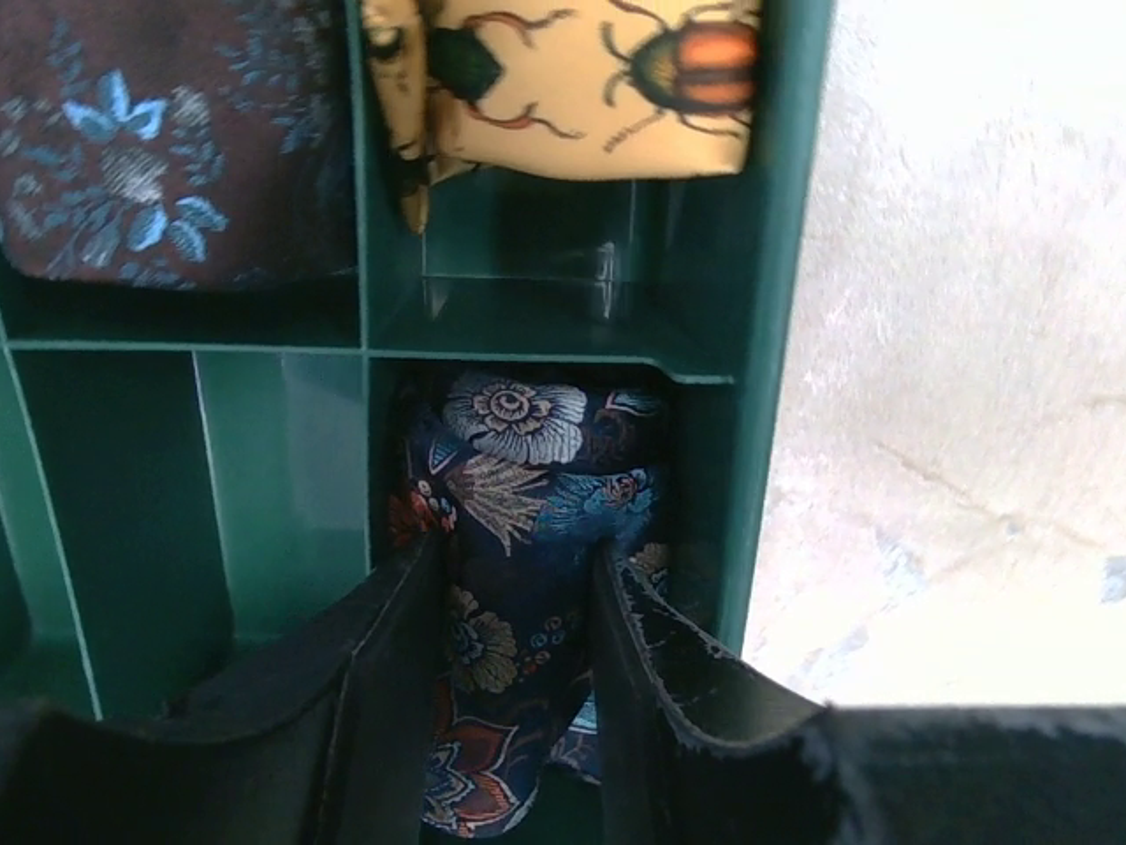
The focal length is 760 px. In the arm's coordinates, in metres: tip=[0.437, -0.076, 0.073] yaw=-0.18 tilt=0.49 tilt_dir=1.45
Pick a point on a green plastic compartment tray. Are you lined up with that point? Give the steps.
Green plastic compartment tray: pixel (92, 453)
Where the gripper would land: (517, 551)
Gap right in the image ≈ -0.086 m
Gap up in the image ≈ 0.016 m
Image right, in the arm's axes = (cos(yaw), sin(yaw)) = (cos(-0.18), sin(-0.18)) = (0.984, -0.179)
Image up, in the arm's axes = (-sin(yaw), cos(yaw)) = (0.179, 0.984)
Move = gap right * image right + gap up * image up = -0.086 * (0.984, -0.179) + 0.016 * (0.179, 0.984) = (-0.082, 0.031) m
New position = tip + move = (0.437, -0.076) + (-0.082, 0.031) = (0.355, -0.045) m
Length of the move = sqrt((-0.082)^2 + 0.031^2) = 0.088 m
Lined up (within 0.02 m)? 0.088 >= 0.02, so no
